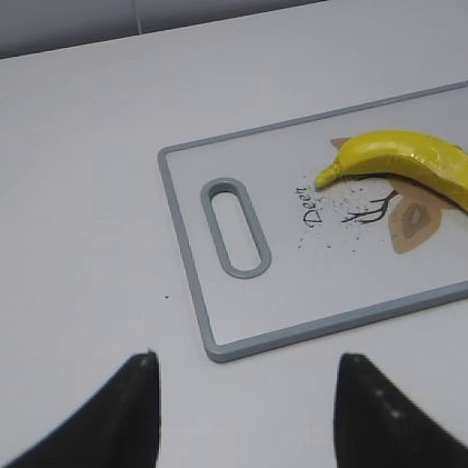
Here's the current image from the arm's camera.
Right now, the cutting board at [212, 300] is 28.1 cm from the gripper tips.
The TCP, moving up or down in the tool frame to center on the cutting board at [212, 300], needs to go 10.2 cm down.
